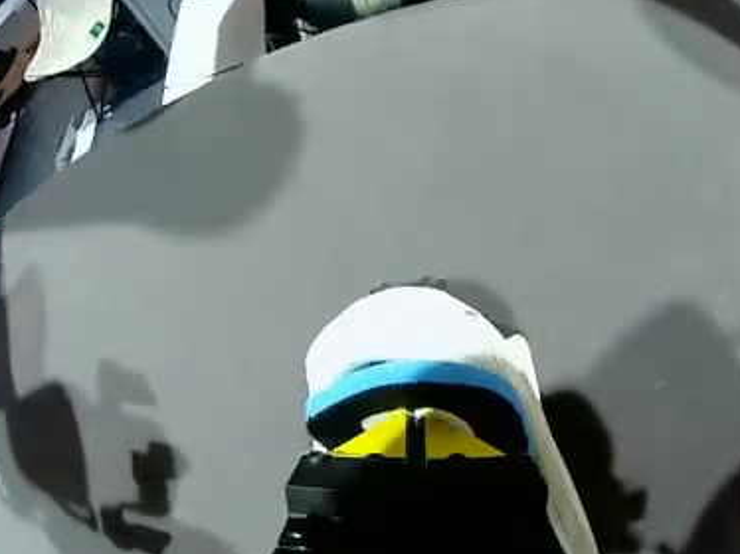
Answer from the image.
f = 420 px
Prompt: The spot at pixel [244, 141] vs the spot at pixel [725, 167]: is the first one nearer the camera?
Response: Nope

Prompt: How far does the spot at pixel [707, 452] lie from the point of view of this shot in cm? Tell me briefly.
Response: Maybe 15.3 cm.

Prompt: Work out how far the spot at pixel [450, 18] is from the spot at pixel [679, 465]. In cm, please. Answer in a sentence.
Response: My estimate is 32.9 cm.

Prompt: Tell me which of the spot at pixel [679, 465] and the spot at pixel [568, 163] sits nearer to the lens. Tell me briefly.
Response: Should be the spot at pixel [679, 465].

